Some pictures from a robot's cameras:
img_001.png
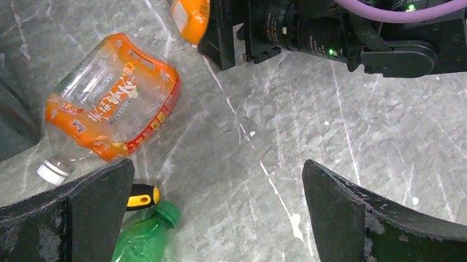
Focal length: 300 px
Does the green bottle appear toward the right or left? Left.
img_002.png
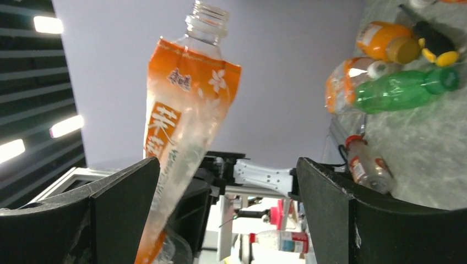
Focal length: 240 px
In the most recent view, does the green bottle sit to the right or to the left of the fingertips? Right.
